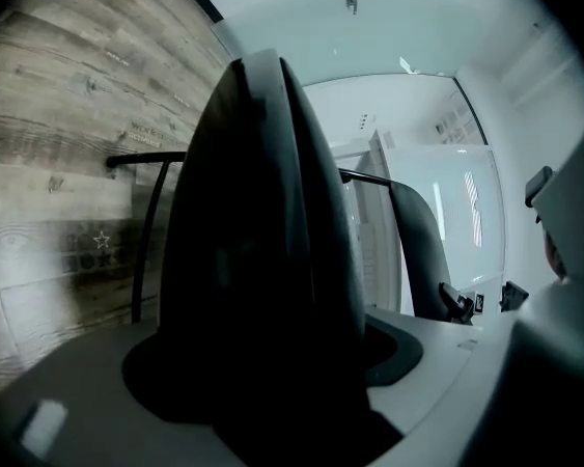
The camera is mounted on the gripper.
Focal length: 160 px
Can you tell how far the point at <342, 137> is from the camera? 2.88 meters
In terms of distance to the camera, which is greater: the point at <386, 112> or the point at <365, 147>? the point at <386, 112>
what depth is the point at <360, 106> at 1.97 meters
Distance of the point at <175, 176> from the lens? 0.41 meters
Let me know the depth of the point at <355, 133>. 2.75 meters
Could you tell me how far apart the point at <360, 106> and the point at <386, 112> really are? 0.59 meters
